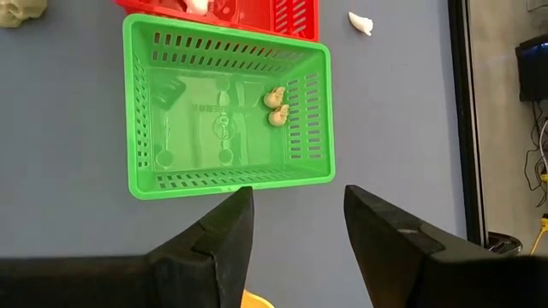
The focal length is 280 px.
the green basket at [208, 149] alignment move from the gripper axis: left: 6.5 centimeters and down: 2.5 centimeters
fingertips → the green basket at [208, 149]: 14.6 centimeters
